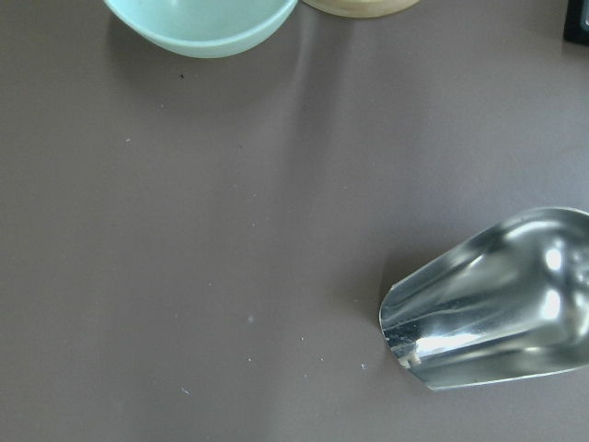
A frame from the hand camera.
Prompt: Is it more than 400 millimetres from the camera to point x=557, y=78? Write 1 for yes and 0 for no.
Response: 0

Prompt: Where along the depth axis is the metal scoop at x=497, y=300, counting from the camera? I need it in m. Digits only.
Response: 0.264

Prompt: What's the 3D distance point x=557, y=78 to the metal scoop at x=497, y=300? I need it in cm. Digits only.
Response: 16.5

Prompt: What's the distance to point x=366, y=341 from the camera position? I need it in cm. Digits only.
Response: 28.6

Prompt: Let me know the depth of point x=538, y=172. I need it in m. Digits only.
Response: 0.295

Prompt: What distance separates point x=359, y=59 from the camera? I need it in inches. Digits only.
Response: 11.8

